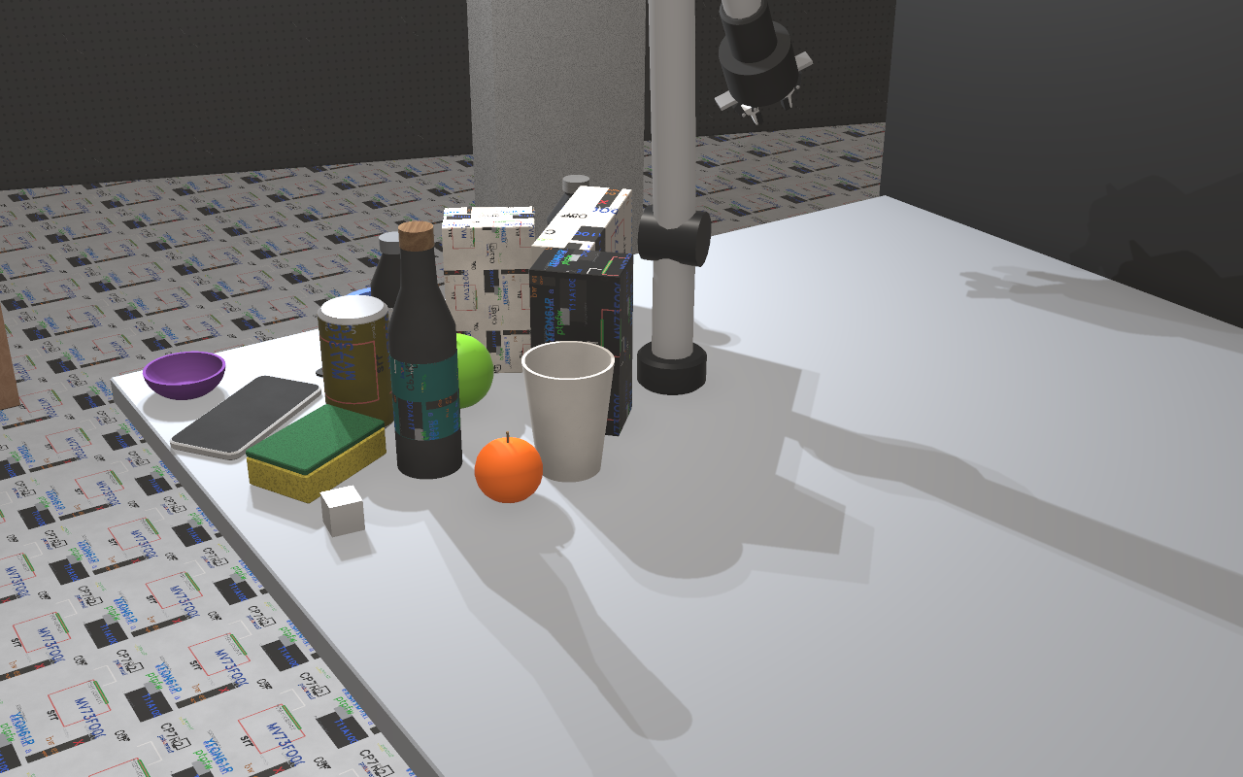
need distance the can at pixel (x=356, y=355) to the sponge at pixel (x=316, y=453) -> 0.11 m
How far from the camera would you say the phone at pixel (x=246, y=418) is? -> 1.38 m
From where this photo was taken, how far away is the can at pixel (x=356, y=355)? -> 1.32 m
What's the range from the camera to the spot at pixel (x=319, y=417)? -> 1.32 m
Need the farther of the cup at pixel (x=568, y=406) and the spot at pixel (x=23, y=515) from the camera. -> the spot at pixel (x=23, y=515)
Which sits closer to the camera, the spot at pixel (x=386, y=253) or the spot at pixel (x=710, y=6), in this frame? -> the spot at pixel (x=386, y=253)
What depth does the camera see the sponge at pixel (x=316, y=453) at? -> 1.26 m
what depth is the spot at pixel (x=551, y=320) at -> 1.33 m
